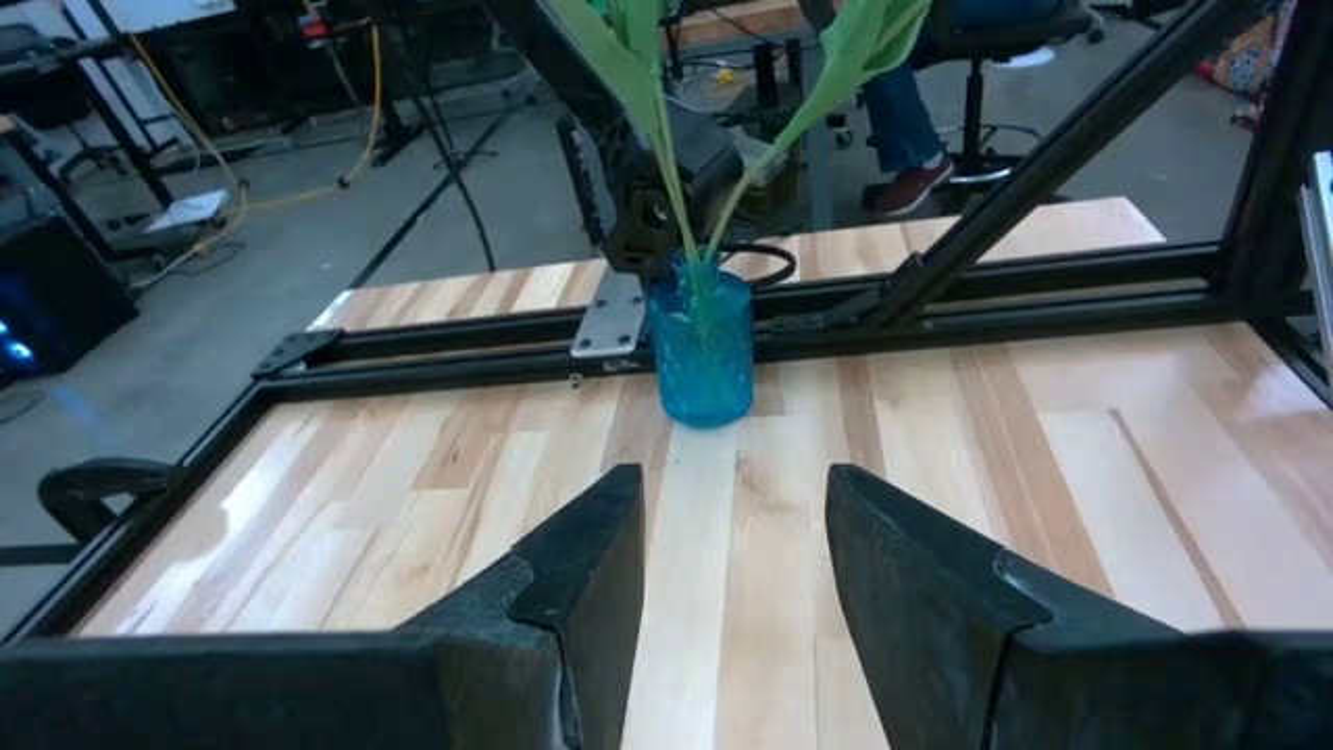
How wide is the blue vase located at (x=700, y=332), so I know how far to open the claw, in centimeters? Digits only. 6.2
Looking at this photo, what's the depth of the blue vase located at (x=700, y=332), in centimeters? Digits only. 40.6
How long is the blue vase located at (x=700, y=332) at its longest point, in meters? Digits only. 0.103
